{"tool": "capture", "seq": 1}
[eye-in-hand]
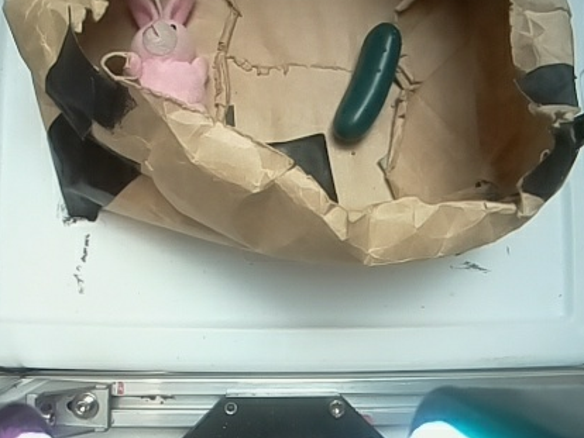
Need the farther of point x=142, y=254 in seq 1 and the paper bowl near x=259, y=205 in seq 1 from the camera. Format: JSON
{"value": "point x=142, y=254 in seq 1"}

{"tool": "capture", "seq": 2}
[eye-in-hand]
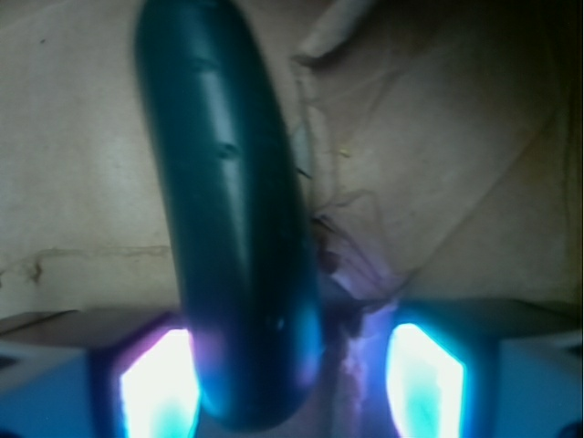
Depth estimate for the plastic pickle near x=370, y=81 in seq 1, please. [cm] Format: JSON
{"value_cm": 28.8}

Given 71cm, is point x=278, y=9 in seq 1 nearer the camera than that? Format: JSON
{"value": true}

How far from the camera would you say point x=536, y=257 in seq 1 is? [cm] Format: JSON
{"value_cm": 30.8}

